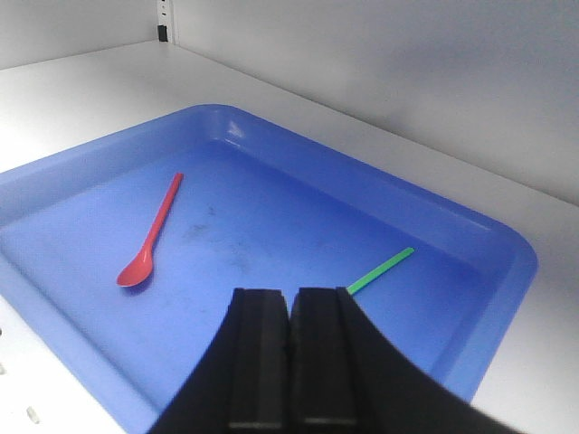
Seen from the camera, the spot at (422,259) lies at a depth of 32.0 cm.
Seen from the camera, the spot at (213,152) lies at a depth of 42.0 cm.
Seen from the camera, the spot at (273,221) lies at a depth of 34.0 cm.
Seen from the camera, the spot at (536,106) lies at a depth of 40.1 cm.
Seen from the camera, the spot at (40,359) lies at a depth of 23.2 cm.
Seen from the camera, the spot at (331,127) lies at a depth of 49.7 cm.
